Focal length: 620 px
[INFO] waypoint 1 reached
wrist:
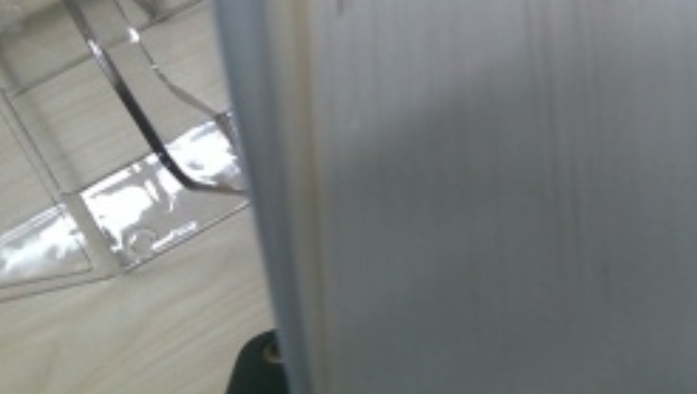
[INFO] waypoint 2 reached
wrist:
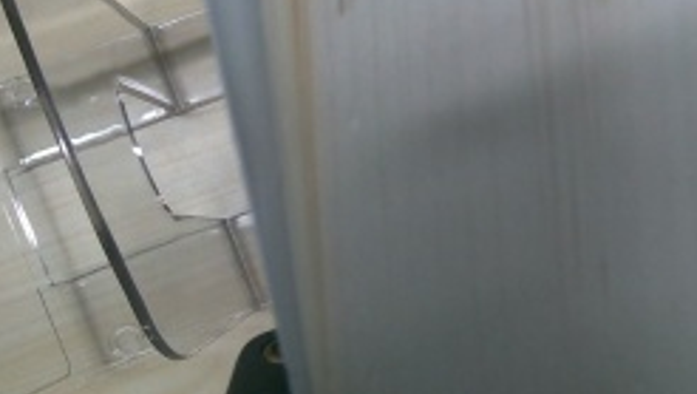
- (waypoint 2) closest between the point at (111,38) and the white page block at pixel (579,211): white page block at pixel (579,211)
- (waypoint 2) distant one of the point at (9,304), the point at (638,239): point at (9,304)
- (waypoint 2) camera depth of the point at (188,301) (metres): 0.305
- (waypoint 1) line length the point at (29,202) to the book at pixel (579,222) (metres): 0.319
